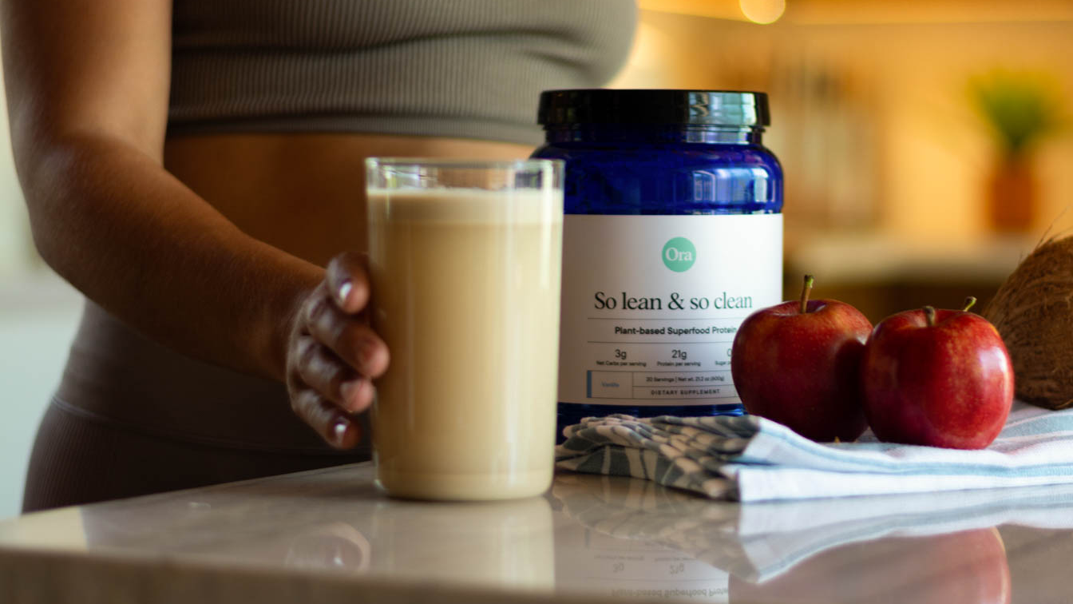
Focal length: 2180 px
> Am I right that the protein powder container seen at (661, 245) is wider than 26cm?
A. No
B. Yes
A.
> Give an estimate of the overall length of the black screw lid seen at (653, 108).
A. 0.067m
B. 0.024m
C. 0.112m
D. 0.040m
C.
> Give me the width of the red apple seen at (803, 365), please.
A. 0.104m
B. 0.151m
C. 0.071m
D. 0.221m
C.
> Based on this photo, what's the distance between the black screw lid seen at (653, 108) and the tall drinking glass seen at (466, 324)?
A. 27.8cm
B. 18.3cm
B.
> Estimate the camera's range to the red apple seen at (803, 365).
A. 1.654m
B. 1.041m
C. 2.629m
B.
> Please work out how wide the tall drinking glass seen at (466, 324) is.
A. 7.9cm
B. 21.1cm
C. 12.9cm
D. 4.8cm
A.
